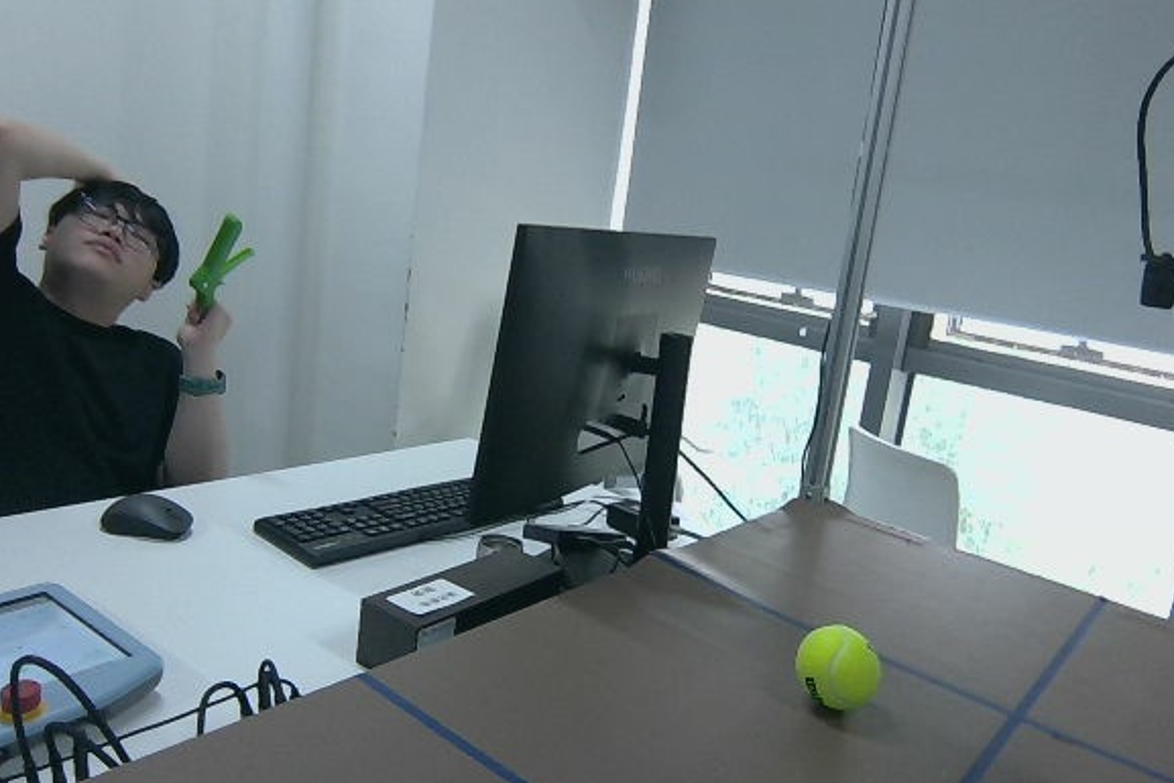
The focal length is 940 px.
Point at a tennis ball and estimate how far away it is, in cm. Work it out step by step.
Location: (841, 670)
Edges: (810, 694), (865, 639)
Span in the image = √((865 − 810)² + (694 − 639)²) = 78 px
Actual span ≈ 6.3 cm
Depth = focal length × actual span ÷ span in the image = 940 × 6.3 ÷ 78 = 75.9 cm
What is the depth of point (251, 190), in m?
2.46
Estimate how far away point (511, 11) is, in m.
2.38
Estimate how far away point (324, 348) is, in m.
2.48
